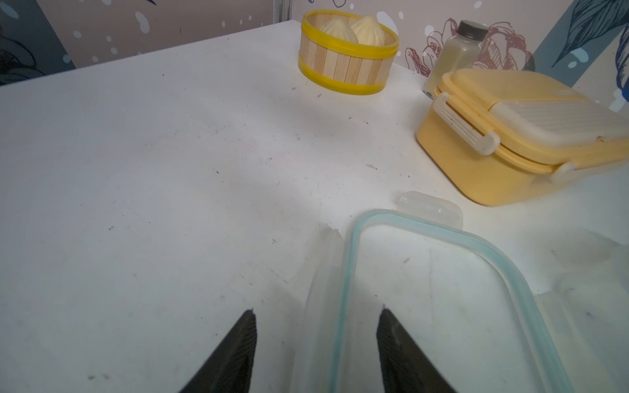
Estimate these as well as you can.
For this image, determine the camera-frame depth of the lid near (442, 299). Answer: approx. 17.3 cm
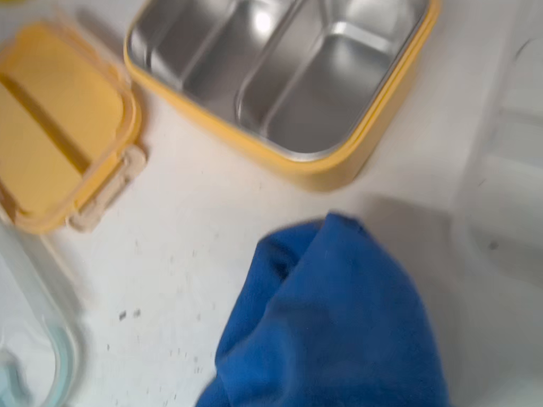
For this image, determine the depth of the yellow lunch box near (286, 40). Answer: approx. 29.4 cm
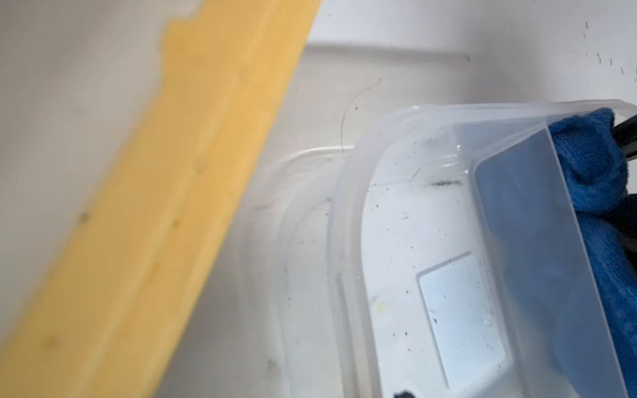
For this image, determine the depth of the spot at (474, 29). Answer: approx. 21.1 cm
